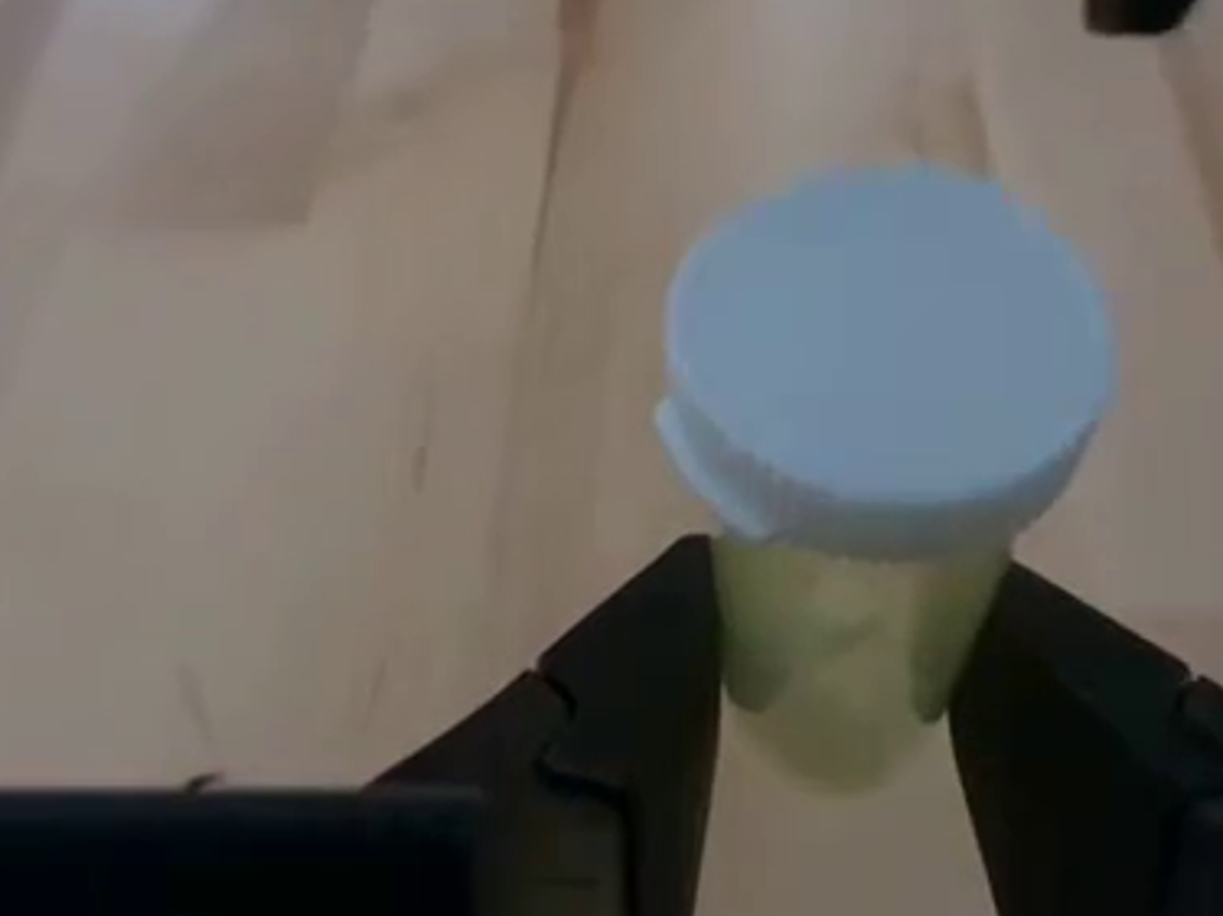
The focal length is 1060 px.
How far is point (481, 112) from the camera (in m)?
0.229
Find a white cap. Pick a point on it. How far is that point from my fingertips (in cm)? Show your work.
Where the fingertips would meet: pixel (846, 604), depth ≈ 11.0 cm
White cap: pixel (888, 324), depth ≈ 5.7 cm
Forward = object depth - fingertip depth = 5.7 - 11.0 = -5.3 cm
Right of the fingertips ≈ -0.3 cm
Down from the fingertips ≈ -2.4 cm
Straight-line distance = √(forward² + right² + down²) = √((-5.3)² + (-0.3)² + (-2.4)²) = 5.8 cm
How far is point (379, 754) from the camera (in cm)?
15.0
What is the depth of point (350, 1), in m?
0.254
